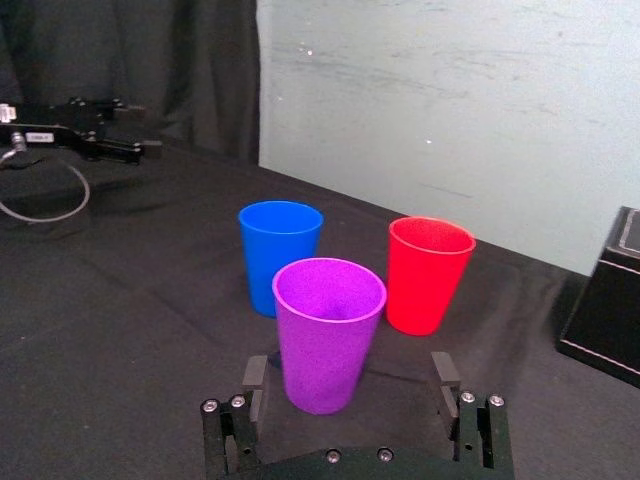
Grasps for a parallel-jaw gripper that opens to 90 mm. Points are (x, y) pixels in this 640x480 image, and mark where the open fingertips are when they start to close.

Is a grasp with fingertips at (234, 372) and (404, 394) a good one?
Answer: No

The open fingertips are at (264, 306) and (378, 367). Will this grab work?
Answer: Yes

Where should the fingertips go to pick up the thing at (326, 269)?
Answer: [[254, 319], [396, 336]]

